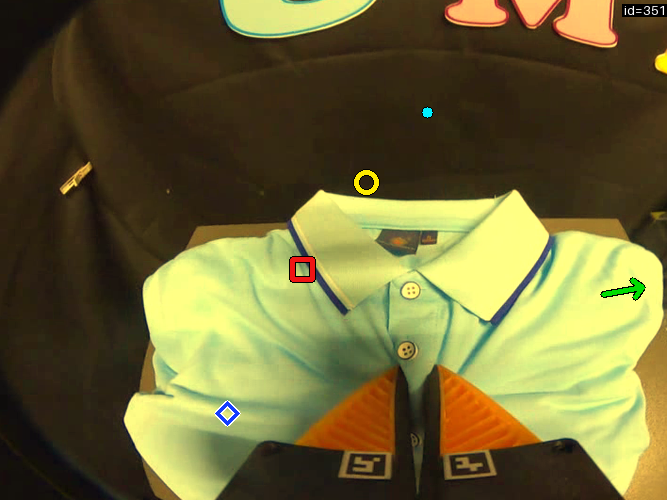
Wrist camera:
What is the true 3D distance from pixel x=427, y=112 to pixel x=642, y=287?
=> approx. 554 millimetres
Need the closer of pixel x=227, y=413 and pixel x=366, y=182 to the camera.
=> pixel x=227, y=413
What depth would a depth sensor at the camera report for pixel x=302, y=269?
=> approx. 188 millimetres
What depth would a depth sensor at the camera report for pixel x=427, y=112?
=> approx. 541 millimetres
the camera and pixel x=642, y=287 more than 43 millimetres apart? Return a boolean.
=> true
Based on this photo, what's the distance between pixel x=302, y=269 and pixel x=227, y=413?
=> approx. 107 millimetres
